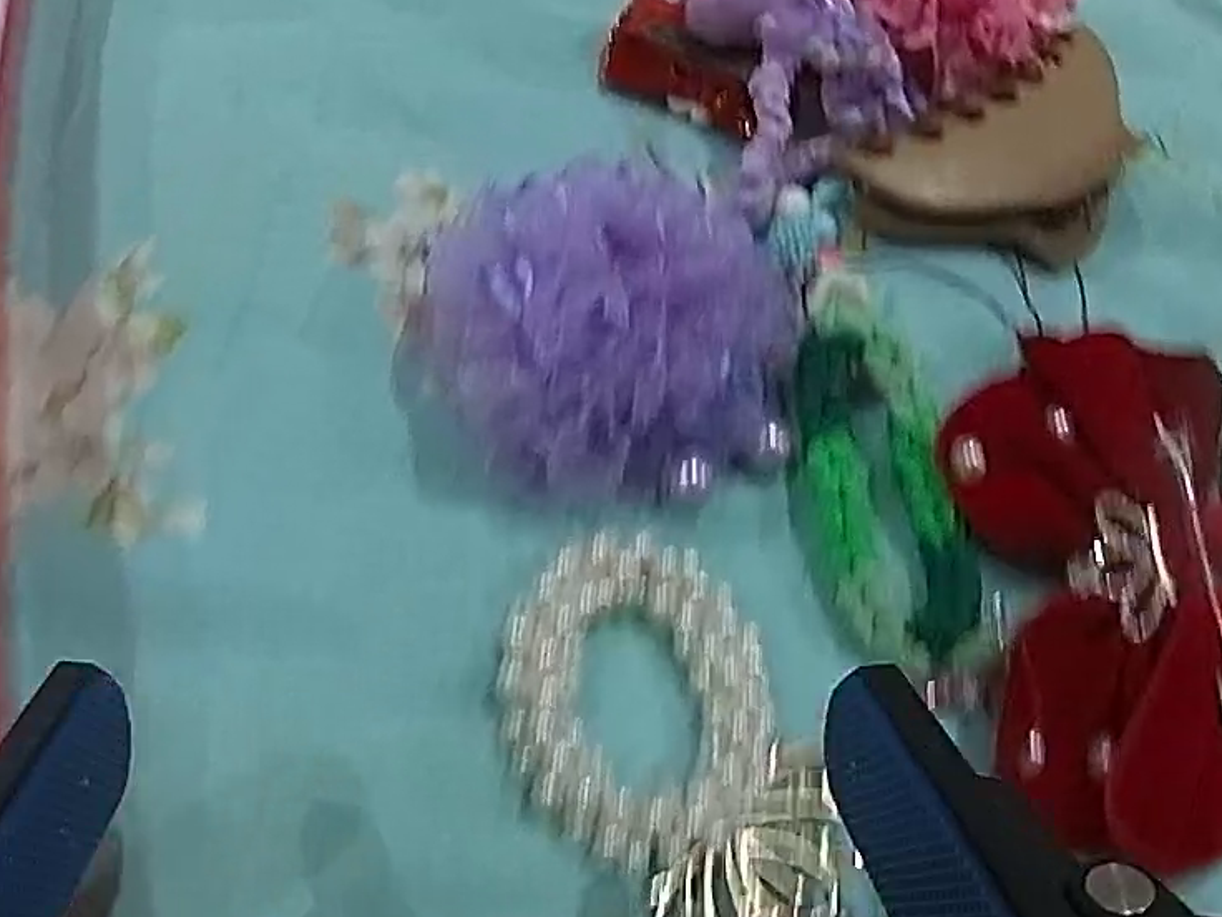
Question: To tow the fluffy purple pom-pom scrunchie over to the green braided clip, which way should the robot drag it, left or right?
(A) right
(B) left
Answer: (A)

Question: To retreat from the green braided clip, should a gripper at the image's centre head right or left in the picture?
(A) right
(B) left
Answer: (B)

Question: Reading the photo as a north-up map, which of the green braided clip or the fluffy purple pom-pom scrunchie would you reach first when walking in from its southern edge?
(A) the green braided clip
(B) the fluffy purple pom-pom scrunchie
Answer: (A)

